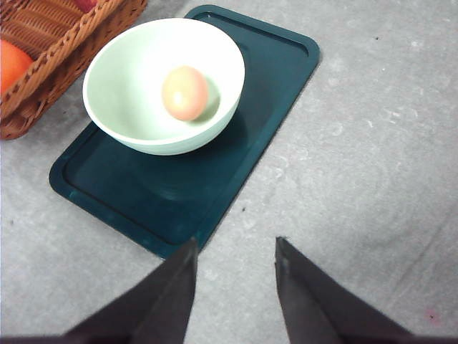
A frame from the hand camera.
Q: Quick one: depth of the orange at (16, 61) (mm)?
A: The camera is 304 mm from the orange at (16, 61).
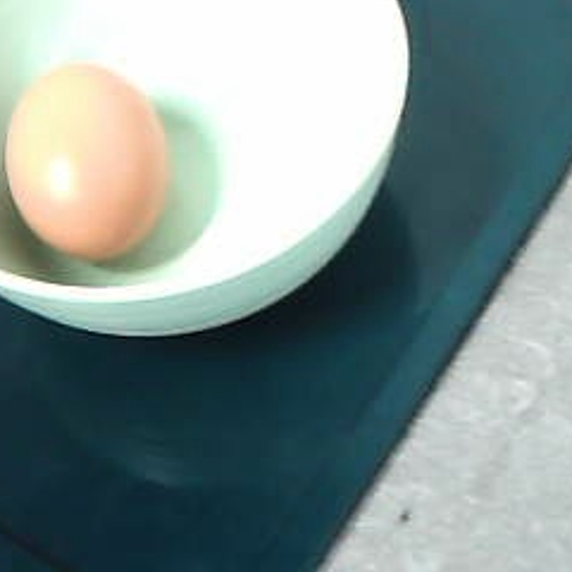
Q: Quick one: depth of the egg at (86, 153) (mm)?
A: The camera is 277 mm from the egg at (86, 153).
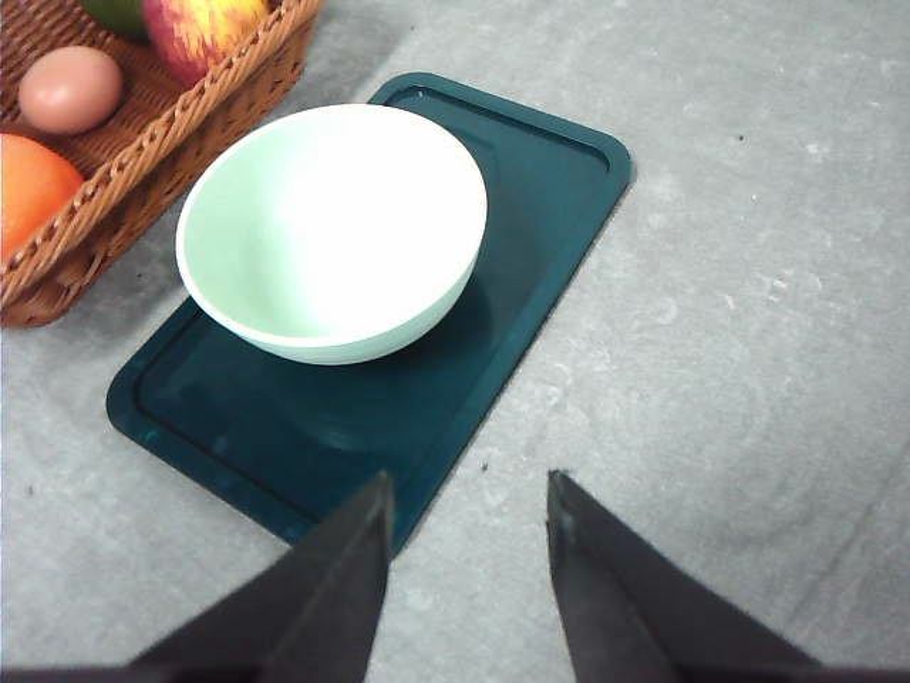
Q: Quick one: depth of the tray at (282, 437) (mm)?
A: The camera is 292 mm from the tray at (282, 437).
